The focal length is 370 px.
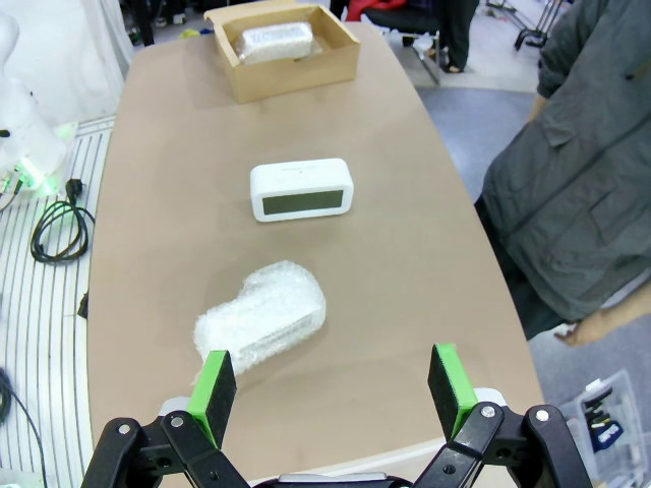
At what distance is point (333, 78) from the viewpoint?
0.666m

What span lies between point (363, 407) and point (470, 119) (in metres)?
2.020

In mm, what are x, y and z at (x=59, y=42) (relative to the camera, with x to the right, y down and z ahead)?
(-1262, -994, 1210)

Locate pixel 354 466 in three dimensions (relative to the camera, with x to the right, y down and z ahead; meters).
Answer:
(0.032, 0.247, 0.379)

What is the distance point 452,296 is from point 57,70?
6.521ft

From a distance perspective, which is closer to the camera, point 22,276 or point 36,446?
point 36,446

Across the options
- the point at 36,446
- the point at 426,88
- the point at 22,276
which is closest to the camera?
the point at 36,446

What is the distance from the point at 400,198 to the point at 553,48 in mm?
428

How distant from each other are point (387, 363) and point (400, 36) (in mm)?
2650

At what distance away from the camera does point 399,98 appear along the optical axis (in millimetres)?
675

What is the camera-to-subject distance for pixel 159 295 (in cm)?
46.0

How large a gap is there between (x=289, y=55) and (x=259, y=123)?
0.633 feet

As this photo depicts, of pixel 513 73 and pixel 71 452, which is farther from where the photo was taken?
pixel 513 73

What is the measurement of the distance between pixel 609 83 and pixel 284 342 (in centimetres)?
56.6

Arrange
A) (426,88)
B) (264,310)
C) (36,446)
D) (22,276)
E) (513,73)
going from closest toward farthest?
(264,310) < (36,446) < (22,276) < (426,88) < (513,73)

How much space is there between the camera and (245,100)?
0.631 m

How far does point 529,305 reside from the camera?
68.6 cm

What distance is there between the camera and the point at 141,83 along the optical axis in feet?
2.160

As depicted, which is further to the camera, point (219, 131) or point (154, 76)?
point (154, 76)

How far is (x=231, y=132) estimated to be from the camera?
601 millimetres

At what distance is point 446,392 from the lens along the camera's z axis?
4.33 inches

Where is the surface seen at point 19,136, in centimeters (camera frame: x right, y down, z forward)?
(-65.5, -24.7, 56.6)

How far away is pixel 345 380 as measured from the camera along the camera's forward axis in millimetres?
429
